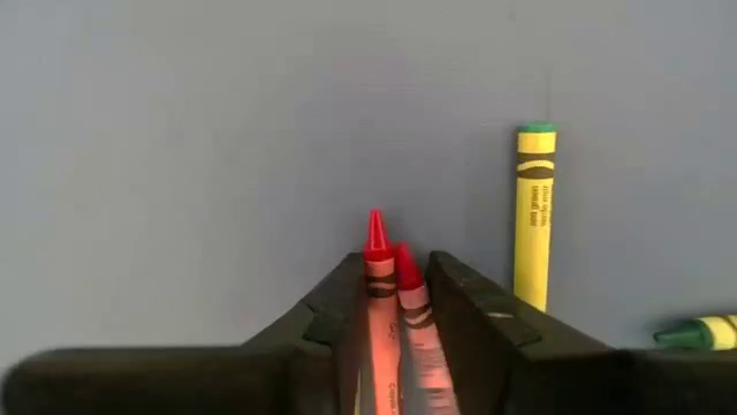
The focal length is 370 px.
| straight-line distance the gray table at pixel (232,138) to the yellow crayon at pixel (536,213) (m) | 0.080 |
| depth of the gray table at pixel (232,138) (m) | 0.099 |
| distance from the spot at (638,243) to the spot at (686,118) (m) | 0.033 |
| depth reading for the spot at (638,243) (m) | 0.099 |
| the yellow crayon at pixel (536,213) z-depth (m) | 0.092 |
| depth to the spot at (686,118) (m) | 0.090 |
